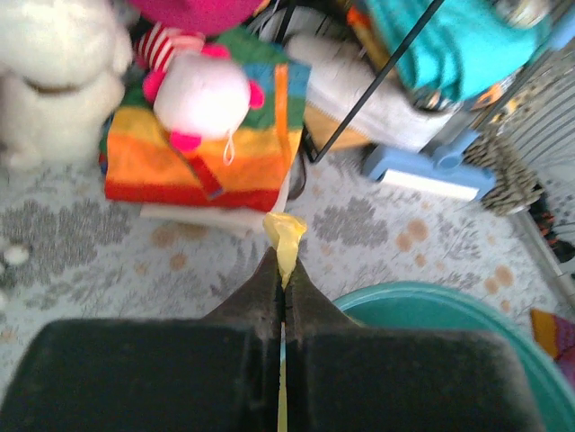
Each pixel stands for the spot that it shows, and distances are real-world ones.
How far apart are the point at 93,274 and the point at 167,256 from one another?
0.284 feet

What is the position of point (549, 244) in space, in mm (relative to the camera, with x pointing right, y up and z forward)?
(528, -46, 691)

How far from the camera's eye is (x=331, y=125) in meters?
0.567

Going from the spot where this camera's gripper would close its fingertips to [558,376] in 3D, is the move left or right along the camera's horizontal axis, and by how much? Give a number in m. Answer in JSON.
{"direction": "right", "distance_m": 0.165}

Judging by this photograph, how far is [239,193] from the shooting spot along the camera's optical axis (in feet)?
1.474

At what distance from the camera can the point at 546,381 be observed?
213 millimetres

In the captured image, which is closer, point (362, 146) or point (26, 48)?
point (26, 48)

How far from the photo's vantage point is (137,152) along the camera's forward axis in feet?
1.403

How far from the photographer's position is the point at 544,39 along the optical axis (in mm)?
418

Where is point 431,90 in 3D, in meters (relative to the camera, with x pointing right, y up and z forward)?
(0.170, 0.154, 0.406)

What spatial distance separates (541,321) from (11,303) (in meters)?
0.779

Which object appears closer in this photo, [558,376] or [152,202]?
[558,376]

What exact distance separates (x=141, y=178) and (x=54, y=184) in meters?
0.119

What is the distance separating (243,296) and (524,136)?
85.1 centimetres

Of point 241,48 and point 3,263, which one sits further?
point 241,48

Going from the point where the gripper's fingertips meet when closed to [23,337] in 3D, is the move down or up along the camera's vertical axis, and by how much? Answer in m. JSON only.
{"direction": "down", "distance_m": 0.109}

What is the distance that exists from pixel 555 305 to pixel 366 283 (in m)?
0.388

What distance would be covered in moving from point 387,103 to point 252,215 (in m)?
0.268

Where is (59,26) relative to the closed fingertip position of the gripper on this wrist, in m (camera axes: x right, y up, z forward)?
(-0.199, 0.188, 0.155)

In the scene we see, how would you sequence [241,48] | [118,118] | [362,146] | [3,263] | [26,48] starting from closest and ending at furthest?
1. [26,48]
2. [3,263]
3. [118,118]
4. [241,48]
5. [362,146]

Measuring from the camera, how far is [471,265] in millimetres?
600

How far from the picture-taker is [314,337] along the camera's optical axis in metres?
0.039

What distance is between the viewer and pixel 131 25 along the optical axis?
0.460 meters

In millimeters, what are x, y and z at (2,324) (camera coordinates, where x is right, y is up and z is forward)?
(-304, -110, 368)

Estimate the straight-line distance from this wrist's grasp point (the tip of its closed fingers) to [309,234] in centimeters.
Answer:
37.7

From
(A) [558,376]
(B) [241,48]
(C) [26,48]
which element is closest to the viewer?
(A) [558,376]

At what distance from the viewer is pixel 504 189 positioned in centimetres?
62.9
